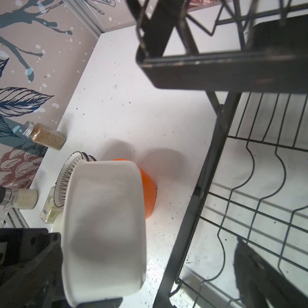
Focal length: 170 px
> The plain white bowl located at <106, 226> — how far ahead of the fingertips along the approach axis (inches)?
0.7 in
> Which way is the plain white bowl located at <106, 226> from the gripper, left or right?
left
